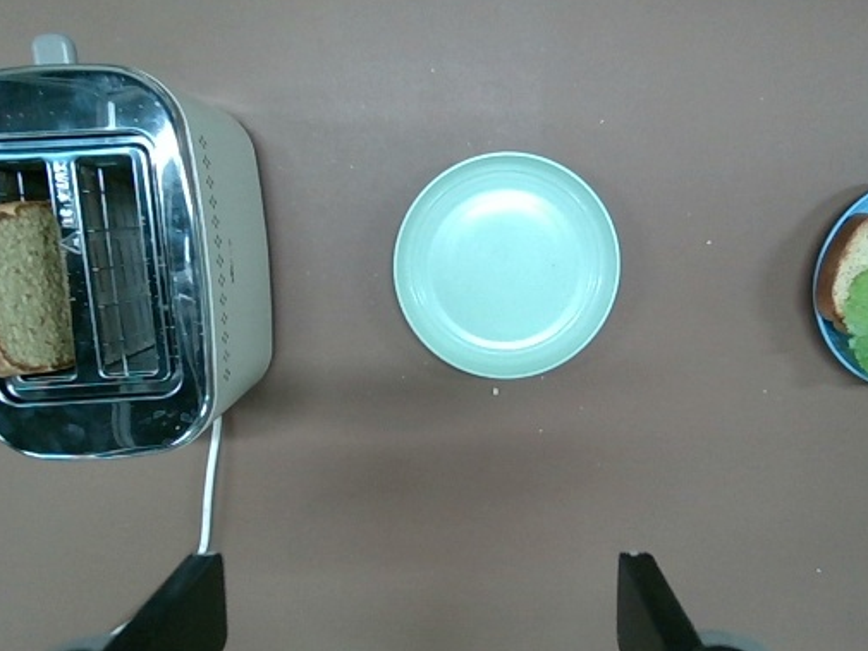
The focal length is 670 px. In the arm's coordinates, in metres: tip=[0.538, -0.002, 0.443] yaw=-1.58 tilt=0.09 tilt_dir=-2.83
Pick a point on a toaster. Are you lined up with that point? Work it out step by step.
Toaster: at (145, 170)
Where the gripper would land: (441, 301)
Error right in the image ~ -0.176 m
Error up in the image ~ 0.112 m
Image right, in the arm's axes = (cos(yaw), sin(yaw)) = (cos(-1.58), sin(-1.58)) = (-0.009, -1.000)
Image up, in the arm's axes = (-sin(yaw), cos(yaw)) = (1.000, -0.009)
Move = error right * image right + error up * image up = -0.176 * (-0.009, -1.000) + 0.112 * (1.000, -0.009) = (0.114, 0.175) m
New position = tip + move = (0.538, -0.002) + (0.114, 0.175) = (0.652, 0.173) m
Length of the move = sqrt(0.114**2 + 0.175**2) = 0.209 m
Lined up (within 0.02 m)? 0.209 >= 0.02, so no
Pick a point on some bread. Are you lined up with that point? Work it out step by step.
Bread: at (4, 256)
Where the gripper would land: (441, 301)
Error right in the image ~ -0.252 m
Error up in the image ~ 0.064 m
Image right, in the arm's axes = (cos(yaw), sin(yaw)) = (cos(-1.58), sin(-1.58)) = (-0.009, -1.000)
Image up, in the arm's axes = (-sin(yaw), cos(yaw)) = (1.000, -0.009)
Move = error right * image right + error up * image up = -0.252 * (-0.009, -1.000) + 0.064 * (1.000, -0.009) = (0.066, 0.251) m
New position = tip + move = (0.538, -0.002) + (0.066, 0.251) = (0.604, 0.249) m
Length of the move = sqrt(0.066**2 + 0.251**2) = 0.260 m
Lined up (within 0.02 m)? 0.260 >= 0.02, so no
